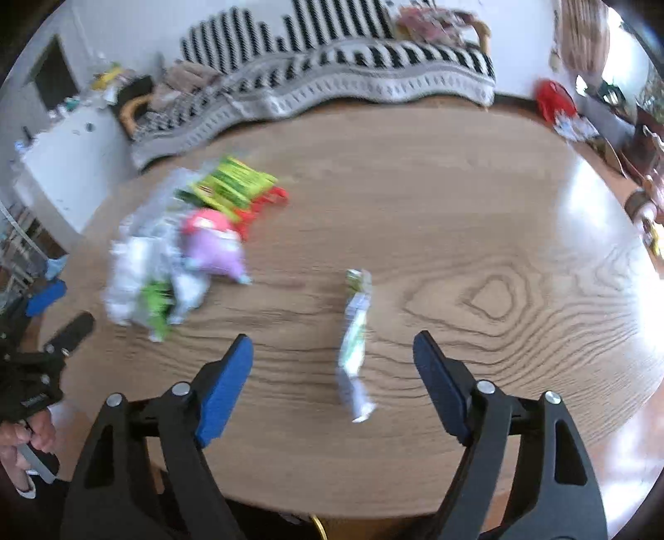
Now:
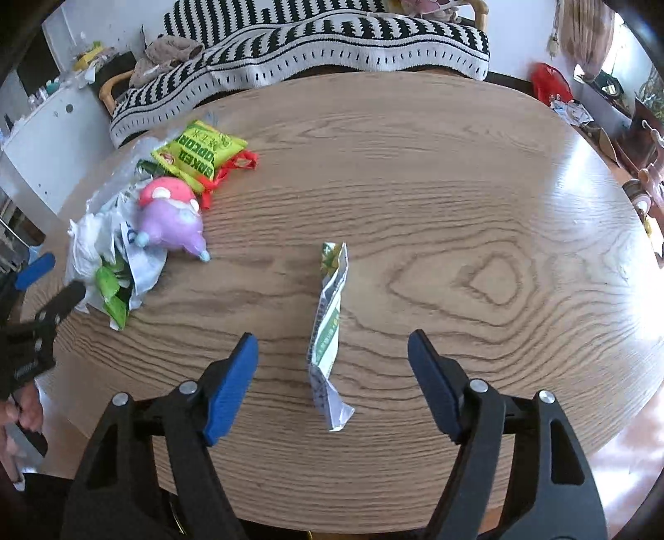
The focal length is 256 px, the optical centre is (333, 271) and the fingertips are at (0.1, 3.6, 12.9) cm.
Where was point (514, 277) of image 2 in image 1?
[509, 295]
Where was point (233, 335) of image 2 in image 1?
[269, 346]
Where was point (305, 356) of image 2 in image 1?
[333, 363]
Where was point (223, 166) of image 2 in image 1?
[256, 200]
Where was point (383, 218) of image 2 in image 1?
[399, 248]
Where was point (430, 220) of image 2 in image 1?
[439, 249]
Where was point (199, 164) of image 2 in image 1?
[235, 197]
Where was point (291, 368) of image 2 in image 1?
[321, 373]
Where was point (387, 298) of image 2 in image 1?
[402, 315]
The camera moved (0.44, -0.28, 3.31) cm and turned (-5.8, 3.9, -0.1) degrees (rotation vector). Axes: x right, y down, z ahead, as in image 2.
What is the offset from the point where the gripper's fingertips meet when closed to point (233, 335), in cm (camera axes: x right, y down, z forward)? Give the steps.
In image 1: (269, 346)
Lens distortion: too large to triangulate
Depth ~ 15.1 cm
Right of the camera ~ -6.4 cm
Down from the camera ~ 4.0 cm
From the fingertips = (right, down, depth) - fingertips = (-6.4, 4.0, 15.1) - (0.1, 3.6, 12.9) = (-6.5, 0.4, 2.2) cm
Would the fingertips close on that exact spot? no
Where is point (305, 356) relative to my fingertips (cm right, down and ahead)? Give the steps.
In image 1: (333, 363)
Lens distortion: small
With the camera's turn undone = (333, 363) rotated by (5.8, -3.9, 0.1) degrees = (316, 335)
Parallax in y = 335 - 356 = -21 px
Pixels from centre = 335 - 271 = 64 px
Depth = (focal length * move down - pixels from centre * move ahead) / parallax = (256 * (-0.28) - 64 * 3.31) / (-21) = (-71.68 - 211.84) / (-21) = -283.52 / (-21) = 13.5 cm
Right of the camera ~ -1.6 cm
Down from the camera ~ 4.7 cm
From the fingertips = (right, down, depth) - fingertips = (-1.6, 4.7, 13.5) - (0.1, 3.6, 12.9) = (-1.7, 1.1, 0.6) cm
Would the fingertips close on that exact spot? maybe
